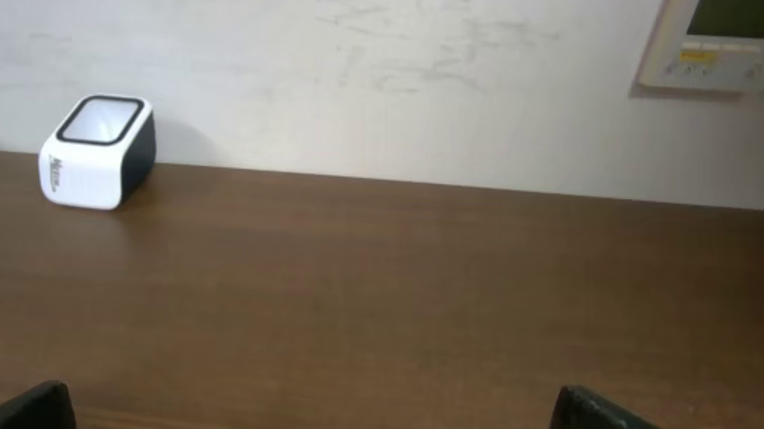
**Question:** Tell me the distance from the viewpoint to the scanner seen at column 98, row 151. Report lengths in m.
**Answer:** around 0.499 m

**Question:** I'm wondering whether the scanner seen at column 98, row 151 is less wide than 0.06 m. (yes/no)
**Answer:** no

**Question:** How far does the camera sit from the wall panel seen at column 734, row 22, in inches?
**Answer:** around 20.2 in

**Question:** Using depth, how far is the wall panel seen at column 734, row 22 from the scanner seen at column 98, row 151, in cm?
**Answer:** around 67.4 cm

